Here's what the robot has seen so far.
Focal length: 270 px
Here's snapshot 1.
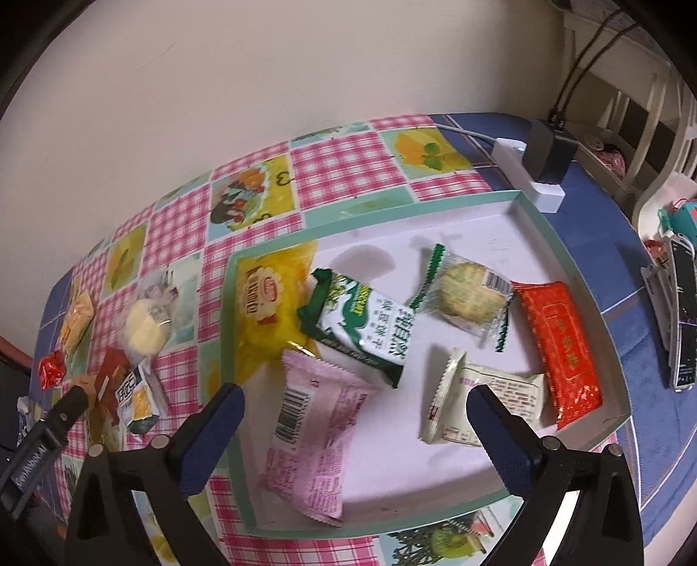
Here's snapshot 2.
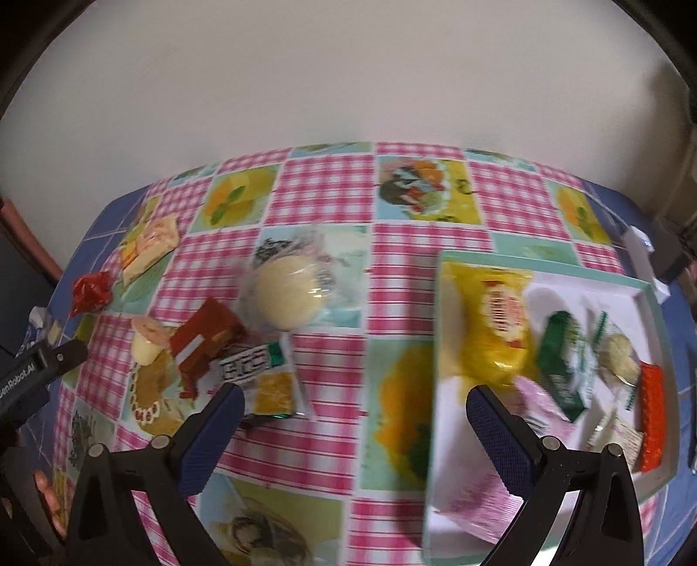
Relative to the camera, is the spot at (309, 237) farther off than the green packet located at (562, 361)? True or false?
true
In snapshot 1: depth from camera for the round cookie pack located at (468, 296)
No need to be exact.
179 millimeters
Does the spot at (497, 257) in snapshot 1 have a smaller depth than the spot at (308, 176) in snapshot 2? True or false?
true
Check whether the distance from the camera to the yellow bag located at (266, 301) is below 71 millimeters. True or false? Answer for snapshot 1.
false
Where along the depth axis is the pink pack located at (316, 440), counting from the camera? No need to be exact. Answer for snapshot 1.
135 millimeters
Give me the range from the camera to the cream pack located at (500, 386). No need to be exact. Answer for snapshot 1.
149 millimeters
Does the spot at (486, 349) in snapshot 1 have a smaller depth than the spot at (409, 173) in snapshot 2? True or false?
true
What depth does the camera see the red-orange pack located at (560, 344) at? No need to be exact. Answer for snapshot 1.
156 millimeters
